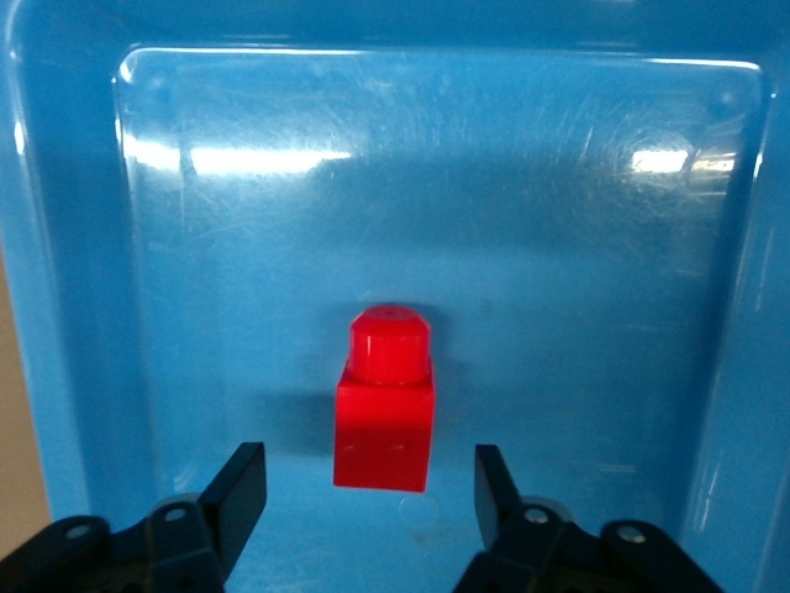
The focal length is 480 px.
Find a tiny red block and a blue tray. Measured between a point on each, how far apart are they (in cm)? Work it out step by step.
Tiny red block: at (385, 408), depth ≈ 15.1 cm
Blue tray: at (74, 247), depth ≈ 15.2 cm
Gap in the image plane ≈ 11.2 cm
Depth gap = 15.2 - 15.1 = 0.1 cm
Total distance = √(gap in the image plane² + depth gap²) = √(11.2² + 0.1²) = 11.2 cm
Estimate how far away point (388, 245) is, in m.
0.169
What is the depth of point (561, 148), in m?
0.159
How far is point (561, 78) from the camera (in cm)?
15.3
